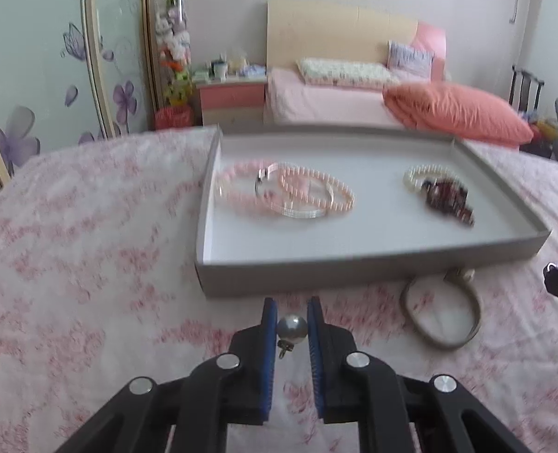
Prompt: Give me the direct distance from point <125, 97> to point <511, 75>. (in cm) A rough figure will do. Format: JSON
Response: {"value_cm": 352}

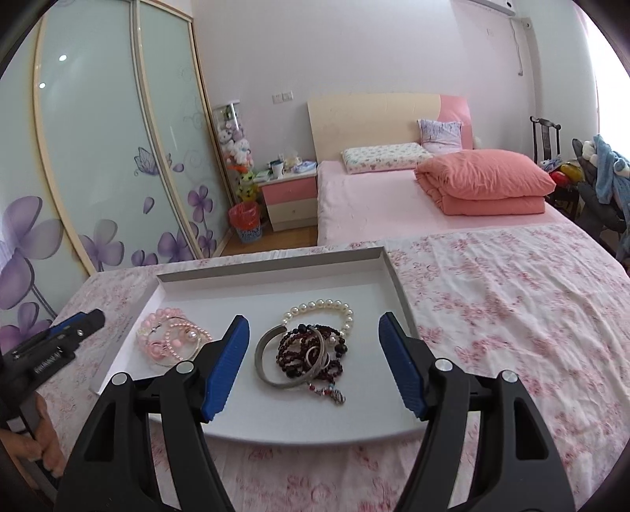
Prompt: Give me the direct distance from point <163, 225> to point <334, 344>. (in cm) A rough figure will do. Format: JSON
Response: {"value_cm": 145}

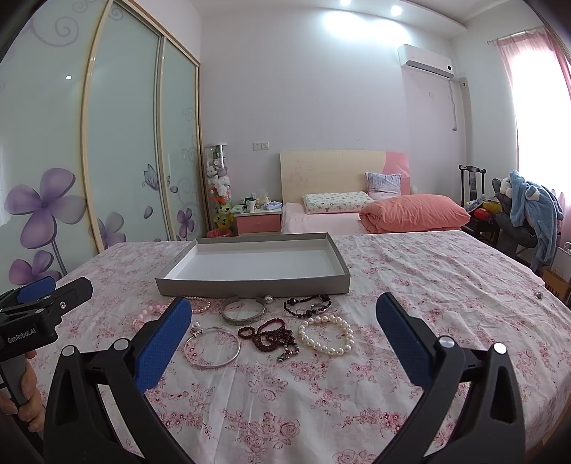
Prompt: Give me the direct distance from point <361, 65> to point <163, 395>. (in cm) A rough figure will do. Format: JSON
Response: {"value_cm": 297}

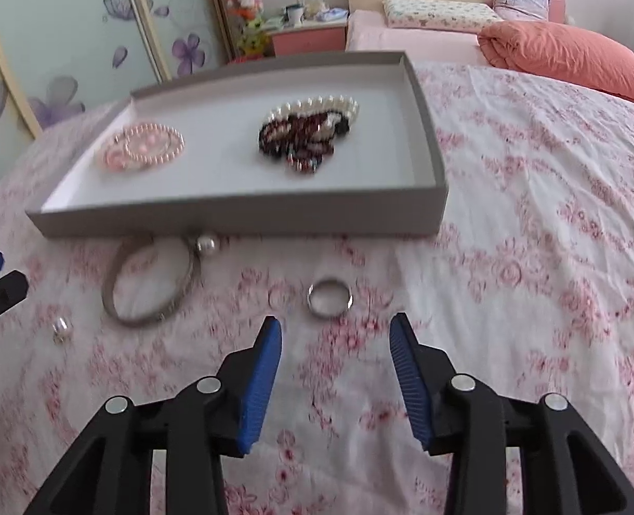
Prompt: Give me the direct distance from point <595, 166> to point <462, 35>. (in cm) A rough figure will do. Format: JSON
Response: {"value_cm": 151}

